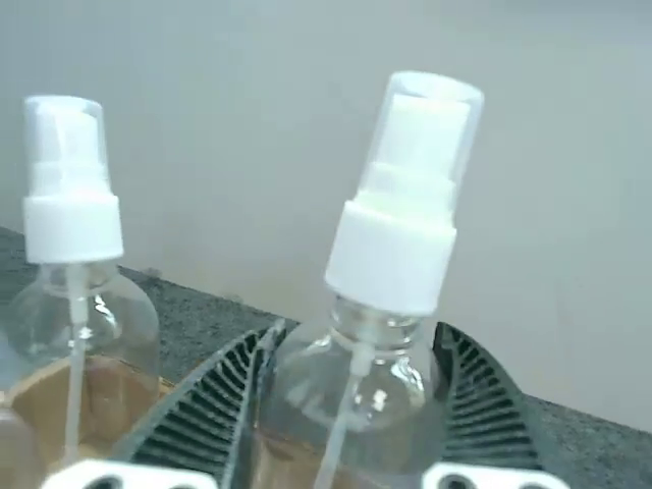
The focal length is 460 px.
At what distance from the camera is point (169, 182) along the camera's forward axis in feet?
0.982

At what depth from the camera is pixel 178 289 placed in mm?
314

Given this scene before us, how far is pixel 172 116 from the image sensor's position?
0.926 ft

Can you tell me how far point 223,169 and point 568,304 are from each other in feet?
0.702

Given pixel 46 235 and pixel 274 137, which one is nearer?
pixel 46 235

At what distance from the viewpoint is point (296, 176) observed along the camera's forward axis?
27.2 centimetres

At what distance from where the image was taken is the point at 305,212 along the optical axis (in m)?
0.278

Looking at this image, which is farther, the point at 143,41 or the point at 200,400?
the point at 143,41

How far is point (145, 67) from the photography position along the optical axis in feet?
0.906

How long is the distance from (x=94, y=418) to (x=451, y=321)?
197 mm

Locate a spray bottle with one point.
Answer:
[391,264]

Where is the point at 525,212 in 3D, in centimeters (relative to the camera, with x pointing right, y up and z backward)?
(9.8, 1.7, -24.1)

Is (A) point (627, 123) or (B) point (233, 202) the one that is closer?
(A) point (627, 123)

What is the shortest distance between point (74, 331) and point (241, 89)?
18.0 centimetres

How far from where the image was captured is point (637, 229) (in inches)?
8.98

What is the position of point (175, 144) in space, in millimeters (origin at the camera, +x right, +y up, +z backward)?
(-101, 63, -288)

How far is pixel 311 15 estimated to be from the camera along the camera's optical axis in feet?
0.780

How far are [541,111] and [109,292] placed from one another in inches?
8.00
